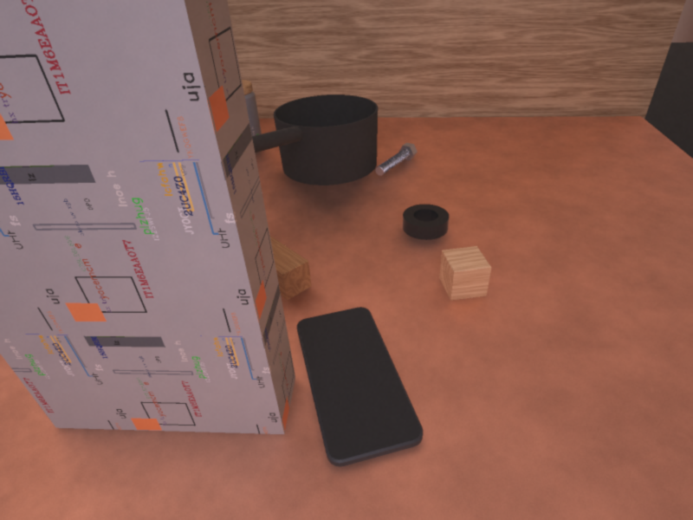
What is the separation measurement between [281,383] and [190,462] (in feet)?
0.298

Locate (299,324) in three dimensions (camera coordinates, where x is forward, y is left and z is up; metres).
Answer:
(0.438, 0.047, -0.064)

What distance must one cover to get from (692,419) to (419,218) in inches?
13.98

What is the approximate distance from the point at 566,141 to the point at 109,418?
81.5 cm

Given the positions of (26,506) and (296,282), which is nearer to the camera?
(26,506)

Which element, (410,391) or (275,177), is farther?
(275,177)

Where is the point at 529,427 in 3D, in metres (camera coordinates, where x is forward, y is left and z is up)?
(0.344, -0.144, -0.131)

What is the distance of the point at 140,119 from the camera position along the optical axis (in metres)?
0.203

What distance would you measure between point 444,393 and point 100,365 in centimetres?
26.8

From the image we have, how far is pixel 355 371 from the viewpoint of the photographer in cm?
38.7

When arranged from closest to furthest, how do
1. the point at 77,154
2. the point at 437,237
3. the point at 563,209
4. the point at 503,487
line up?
the point at 77,154
the point at 503,487
the point at 437,237
the point at 563,209

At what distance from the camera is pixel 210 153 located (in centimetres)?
21.1

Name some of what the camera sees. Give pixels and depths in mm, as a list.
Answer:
- phone [356, 388]: 372 mm
- bolt [404, 154]: 746 mm
- pot [324, 145]: 663 mm

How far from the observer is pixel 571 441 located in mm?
333

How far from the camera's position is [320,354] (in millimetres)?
405

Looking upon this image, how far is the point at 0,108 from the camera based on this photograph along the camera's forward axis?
205 mm

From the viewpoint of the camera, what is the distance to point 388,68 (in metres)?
0.903

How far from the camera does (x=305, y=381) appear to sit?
1.282ft
